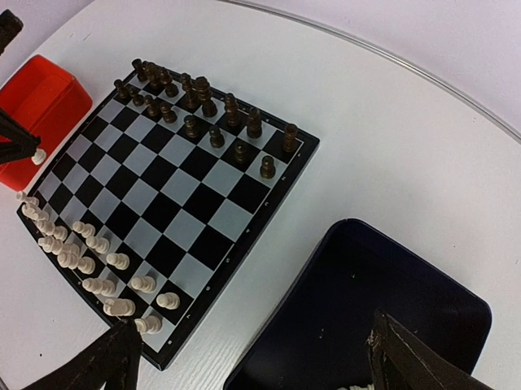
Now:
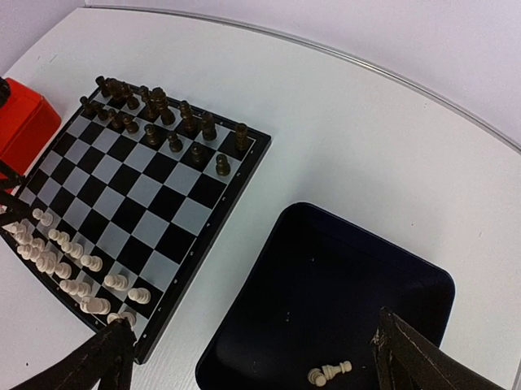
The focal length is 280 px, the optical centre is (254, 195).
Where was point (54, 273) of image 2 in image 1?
[76, 268]
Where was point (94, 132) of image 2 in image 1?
[128, 118]
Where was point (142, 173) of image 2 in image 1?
[178, 167]
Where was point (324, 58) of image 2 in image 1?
[375, 60]
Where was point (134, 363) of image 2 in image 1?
[155, 367]
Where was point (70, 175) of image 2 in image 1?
[99, 162]
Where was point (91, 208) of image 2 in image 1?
[120, 201]
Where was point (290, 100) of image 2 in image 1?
[339, 101]
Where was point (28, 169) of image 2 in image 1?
[54, 152]
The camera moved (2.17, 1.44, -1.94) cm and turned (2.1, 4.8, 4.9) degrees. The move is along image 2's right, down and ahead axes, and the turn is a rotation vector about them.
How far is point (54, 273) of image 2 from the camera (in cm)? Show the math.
Same point in image 1: (76, 268)
Lens distortion: too large to triangulate
Depth ~ 24.9 cm
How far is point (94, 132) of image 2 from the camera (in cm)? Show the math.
Same point in image 1: (128, 118)
Lens distortion: too large to triangulate
Depth ~ 32.6 cm
